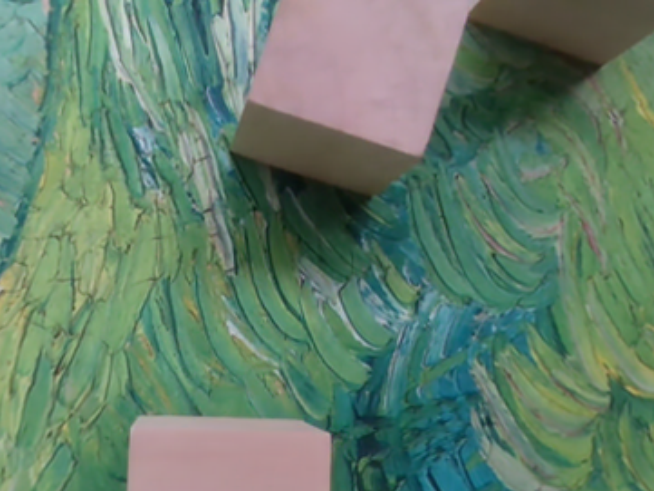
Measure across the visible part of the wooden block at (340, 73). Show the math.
True span ≈ 5.7 cm
Edge pixels: (266, 50), (439, 104)
Span in the image = √((439 - 266)² + (104 - 50)²) = 181 px
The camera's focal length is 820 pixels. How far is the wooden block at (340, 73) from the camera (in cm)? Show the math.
Depth = focal length × true span / span in the image = 820 × 5.7 / 181 = 25.8 cm
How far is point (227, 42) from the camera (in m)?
0.312
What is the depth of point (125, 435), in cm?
29.7
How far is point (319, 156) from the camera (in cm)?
28.4
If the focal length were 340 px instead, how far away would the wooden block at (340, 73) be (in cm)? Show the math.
Depth = focal length × true span / span in the image = 340 × 5.7 / 181 = 10.7 cm
